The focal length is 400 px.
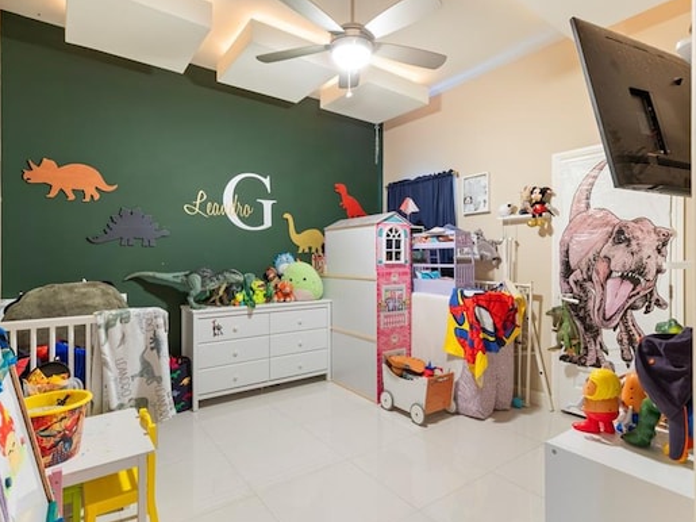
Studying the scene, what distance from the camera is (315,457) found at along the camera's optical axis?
240cm

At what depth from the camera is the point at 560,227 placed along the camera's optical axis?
3.05m

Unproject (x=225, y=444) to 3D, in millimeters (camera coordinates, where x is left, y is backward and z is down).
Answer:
(803, -2597, 1195)

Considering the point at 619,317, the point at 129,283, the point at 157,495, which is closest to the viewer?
the point at 157,495

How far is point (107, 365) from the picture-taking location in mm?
2076

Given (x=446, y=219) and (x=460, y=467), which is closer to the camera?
(x=460, y=467)

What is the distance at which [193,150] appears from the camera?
3557mm

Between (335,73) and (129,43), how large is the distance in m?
1.52

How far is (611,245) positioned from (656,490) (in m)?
2.29

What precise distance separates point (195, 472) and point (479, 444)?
5.67ft

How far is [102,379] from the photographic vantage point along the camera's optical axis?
6.88 ft

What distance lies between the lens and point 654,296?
2634 mm

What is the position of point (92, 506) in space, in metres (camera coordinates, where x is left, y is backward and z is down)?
(0.90, -1.40, 0.87)

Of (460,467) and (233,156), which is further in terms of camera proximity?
(233,156)

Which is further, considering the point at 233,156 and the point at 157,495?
the point at 233,156

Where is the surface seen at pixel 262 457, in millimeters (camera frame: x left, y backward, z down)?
(515, -2410, 1189)

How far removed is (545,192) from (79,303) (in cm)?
334

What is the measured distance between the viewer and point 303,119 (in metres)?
4.18

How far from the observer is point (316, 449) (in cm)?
250

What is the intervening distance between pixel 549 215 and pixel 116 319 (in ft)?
10.0

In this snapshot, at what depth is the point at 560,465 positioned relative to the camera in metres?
1.06

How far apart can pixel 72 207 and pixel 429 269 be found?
2961mm

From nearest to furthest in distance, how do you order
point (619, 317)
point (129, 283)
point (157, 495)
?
point (157, 495), point (619, 317), point (129, 283)
